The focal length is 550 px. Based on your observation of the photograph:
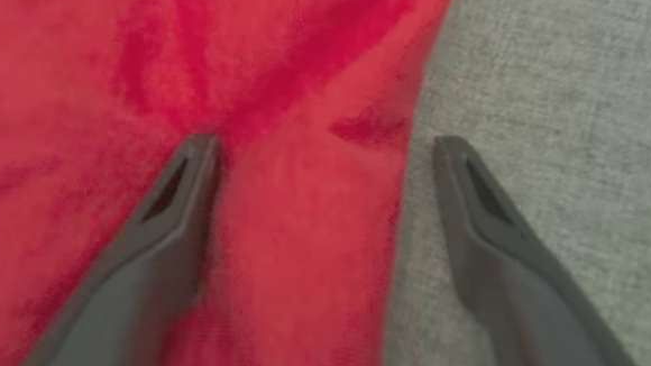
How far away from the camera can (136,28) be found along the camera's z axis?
10.4 cm

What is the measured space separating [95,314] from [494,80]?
77 millimetres

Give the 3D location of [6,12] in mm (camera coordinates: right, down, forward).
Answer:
(-59, -31, 97)

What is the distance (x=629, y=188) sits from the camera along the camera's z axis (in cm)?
9.4

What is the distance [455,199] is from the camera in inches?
3.51

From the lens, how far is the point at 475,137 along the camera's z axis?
9.9 centimetres

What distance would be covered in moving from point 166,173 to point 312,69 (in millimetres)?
32

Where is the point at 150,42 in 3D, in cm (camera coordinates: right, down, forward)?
(-3.4, -2.7, 10.4)

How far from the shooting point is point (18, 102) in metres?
0.09

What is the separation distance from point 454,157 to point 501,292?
0.080 feet

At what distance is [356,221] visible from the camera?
0.09 meters

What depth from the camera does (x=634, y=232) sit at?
91 mm

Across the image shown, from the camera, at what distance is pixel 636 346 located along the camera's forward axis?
8.6cm

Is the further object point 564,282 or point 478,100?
point 478,100

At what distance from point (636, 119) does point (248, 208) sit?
69mm

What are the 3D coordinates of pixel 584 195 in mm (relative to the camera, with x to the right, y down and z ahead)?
(43, 2, 94)

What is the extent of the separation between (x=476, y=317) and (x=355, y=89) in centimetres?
4.1

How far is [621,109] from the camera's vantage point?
0.10 meters

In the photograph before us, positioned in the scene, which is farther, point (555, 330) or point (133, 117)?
point (133, 117)

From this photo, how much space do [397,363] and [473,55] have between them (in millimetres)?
57
